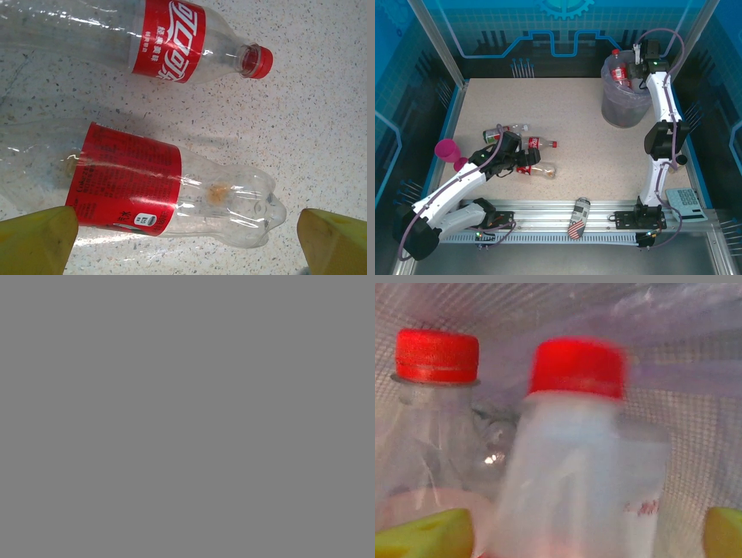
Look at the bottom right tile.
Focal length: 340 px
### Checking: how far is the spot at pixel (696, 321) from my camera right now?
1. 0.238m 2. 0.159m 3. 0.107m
3

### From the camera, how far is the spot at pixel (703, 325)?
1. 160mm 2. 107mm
2

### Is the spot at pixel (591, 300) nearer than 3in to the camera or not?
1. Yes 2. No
2

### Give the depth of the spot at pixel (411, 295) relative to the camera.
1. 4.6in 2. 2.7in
1

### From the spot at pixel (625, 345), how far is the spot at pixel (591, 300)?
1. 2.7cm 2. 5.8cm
1

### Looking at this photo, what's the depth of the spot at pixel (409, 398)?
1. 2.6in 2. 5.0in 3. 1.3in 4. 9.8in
2

